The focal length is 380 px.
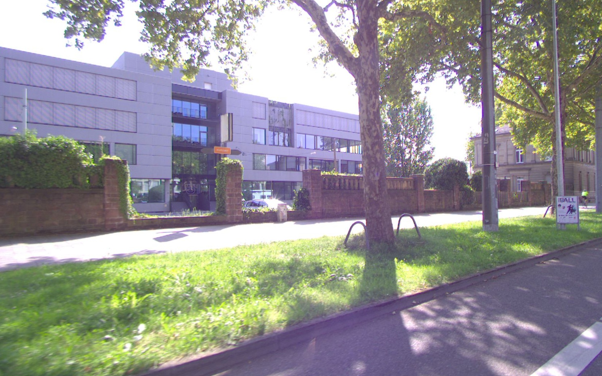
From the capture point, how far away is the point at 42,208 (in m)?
12.7

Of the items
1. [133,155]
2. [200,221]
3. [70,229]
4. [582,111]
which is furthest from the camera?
[133,155]

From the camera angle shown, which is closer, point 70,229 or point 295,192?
point 70,229

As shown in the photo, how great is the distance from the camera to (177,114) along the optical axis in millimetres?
51906

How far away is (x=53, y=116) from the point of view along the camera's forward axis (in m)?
42.1

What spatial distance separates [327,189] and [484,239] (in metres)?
11.3

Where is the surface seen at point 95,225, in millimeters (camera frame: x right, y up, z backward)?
(-7091, -1261, -13530)

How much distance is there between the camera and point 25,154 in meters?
12.4

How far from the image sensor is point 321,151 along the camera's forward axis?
6549 cm

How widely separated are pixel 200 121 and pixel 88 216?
43843 mm

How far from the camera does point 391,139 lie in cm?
4456

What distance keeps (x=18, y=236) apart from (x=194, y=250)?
6.77 m

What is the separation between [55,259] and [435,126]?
4318 cm

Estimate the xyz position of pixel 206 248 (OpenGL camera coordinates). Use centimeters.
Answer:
(-228, -140, -939)

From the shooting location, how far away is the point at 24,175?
12412 millimetres

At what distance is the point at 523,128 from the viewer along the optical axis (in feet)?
102

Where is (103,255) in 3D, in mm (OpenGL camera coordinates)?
(-4364, -1435, -8675)

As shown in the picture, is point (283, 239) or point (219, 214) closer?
point (283, 239)

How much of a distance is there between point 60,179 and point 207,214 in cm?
535

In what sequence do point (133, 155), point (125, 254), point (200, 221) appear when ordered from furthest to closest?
point (133, 155), point (200, 221), point (125, 254)

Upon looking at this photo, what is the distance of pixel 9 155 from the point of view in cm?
1215

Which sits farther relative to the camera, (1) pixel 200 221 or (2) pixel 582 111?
(2) pixel 582 111

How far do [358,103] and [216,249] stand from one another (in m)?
4.66
